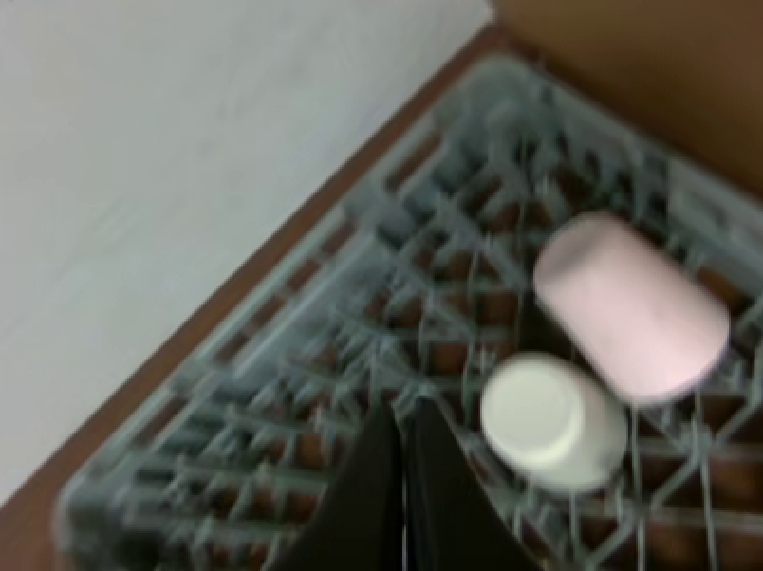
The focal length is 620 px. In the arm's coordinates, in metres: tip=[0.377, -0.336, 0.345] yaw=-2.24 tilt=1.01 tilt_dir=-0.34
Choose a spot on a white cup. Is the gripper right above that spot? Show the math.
White cup: at (555, 425)
Going straight down, the gripper lands at: (658, 534)
Offset right in the image ~ -0.033 m
Offset up in the image ~ 0.049 m
Image right, in the arm's axes = (cos(yaw), sin(yaw)) = (cos(-2.24), sin(-2.24)) = (-0.620, -0.784)
Image up, in the arm's axes = (-sin(yaw), cos(yaw)) = (0.784, -0.620)
Move = offset right * image right + offset up * image up = -0.033 * (-0.620, -0.784) + 0.049 * (0.784, -0.620) = (0.059, -0.005) m
Target = tip + move = (0.377, -0.336) + (0.059, -0.005) = (0.436, -0.341) m
Length of the move = sqrt(0.059**2 + (-0.005)**2) = 0.059 m
Lined up (within 0.02 m)? 0.059 >= 0.02, so no
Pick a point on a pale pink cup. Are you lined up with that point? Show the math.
Pale pink cup: at (644, 321)
Going straight down, the gripper lands at: (658, 534)
Offset right in the image ~ 0.024 m, after correcting for the viewing angle (in raw pixels, the point is left of the landing spot)
Offset up in the image ~ 0.093 m
Image right, in the arm's axes = (cos(yaw), sin(yaw)) = (cos(-2.24), sin(-2.24)) = (-0.620, -0.784)
Image up, in the arm's axes = (-sin(yaw), cos(yaw)) = (0.784, -0.620)
Move = offset right * image right + offset up * image up = 0.024 * (-0.620, -0.784) + 0.093 * (0.784, -0.620) = (0.058, -0.076) m
Target = tip + move = (0.377, -0.336) + (0.058, -0.076) = (0.435, -0.412) m
Length of the move = sqrt(0.058**2 + (-0.076)**2) = 0.096 m
Lined up (within 0.02 m)? 0.096 >= 0.02, so no
